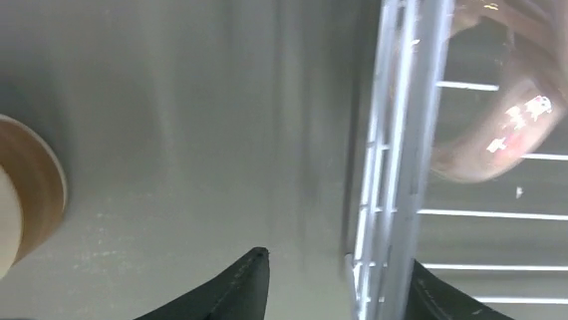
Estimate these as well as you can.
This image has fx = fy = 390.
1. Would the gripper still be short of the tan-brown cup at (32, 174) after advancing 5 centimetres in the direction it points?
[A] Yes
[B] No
B
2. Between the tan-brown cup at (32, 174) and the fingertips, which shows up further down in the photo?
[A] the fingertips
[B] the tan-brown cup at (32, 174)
A
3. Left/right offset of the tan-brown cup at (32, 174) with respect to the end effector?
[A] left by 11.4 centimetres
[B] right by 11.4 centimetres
A
